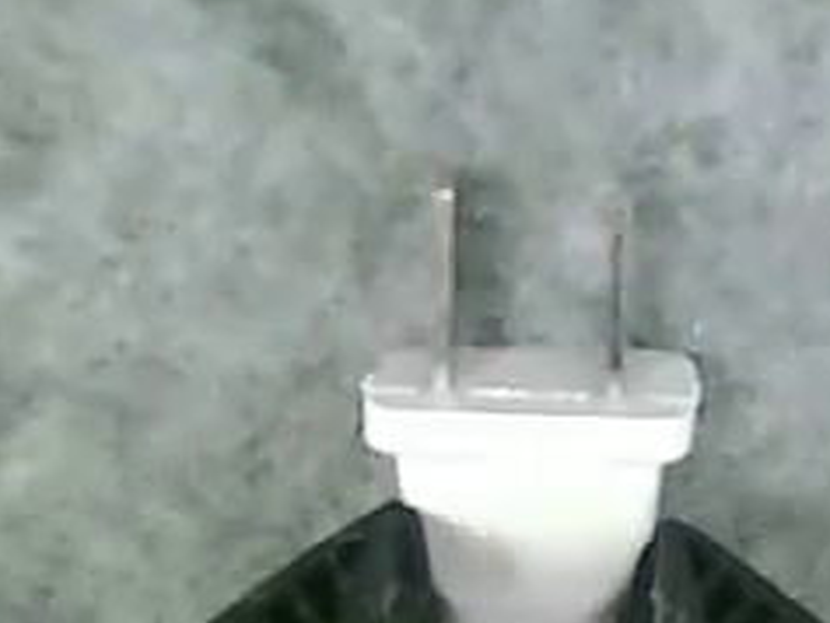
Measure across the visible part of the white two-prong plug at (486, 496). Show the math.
True span ≈ 2.0 cm
Edge pixels: (396, 471), (649, 541)
Span in pixels = √((649 − 396)² + (541 − 471)²) = 263 px
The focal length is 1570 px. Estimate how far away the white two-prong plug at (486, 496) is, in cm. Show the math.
Distance from the camera = focal length × true span / span in pixels = 1570 × 2.0 / 263 = 11.9 cm
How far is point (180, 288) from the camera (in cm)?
12.1
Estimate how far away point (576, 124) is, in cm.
11.9
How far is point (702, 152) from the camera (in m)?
0.121
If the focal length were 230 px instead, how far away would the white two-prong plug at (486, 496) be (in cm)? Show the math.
Distance from the camera = focal length × true span / span in pixels = 230 × 2.0 / 263 = 1.7 cm
